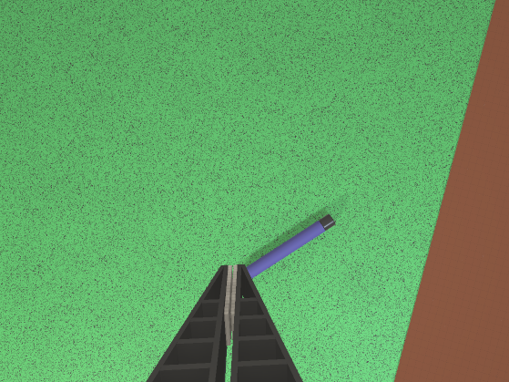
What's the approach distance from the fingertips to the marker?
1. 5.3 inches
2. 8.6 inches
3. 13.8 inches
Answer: 2
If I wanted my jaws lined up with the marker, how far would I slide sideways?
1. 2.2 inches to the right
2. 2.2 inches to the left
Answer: 1
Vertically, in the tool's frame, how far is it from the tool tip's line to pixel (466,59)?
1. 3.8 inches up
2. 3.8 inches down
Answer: 1
